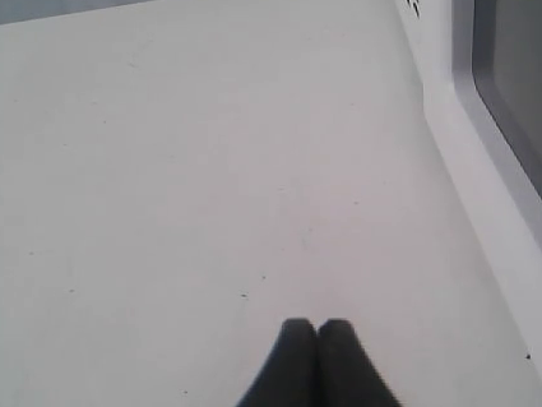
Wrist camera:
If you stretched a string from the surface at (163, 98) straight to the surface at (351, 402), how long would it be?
0.438 m
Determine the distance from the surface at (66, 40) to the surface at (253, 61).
0.199 m
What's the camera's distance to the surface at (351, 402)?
0.085 m
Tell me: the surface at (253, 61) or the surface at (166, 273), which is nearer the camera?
the surface at (166, 273)
